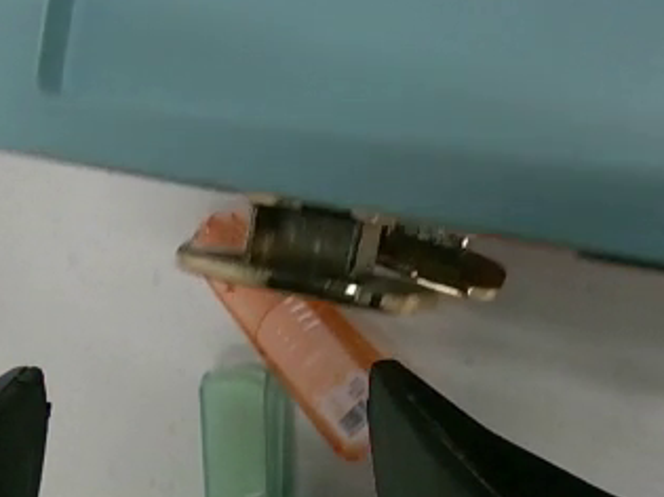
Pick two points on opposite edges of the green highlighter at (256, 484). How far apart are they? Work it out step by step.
Physical span ≈ 2.7 cm
Edges: (205, 487), (291, 482)
Span in the image = √((291 - 205)² + (487 - 482)²) = 86 px
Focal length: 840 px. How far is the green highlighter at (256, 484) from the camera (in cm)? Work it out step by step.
Distance = focal length · physical span / span in the image = 840 · 2.7 / 86 = 26.4 cm
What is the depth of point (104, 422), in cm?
28.3
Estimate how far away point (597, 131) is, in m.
0.078
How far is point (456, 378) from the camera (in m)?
0.229
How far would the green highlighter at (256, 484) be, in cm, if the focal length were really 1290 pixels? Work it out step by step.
Distance = focal length · physical span / span in the image = 1290 · 2.7 / 86 = 40.5 cm
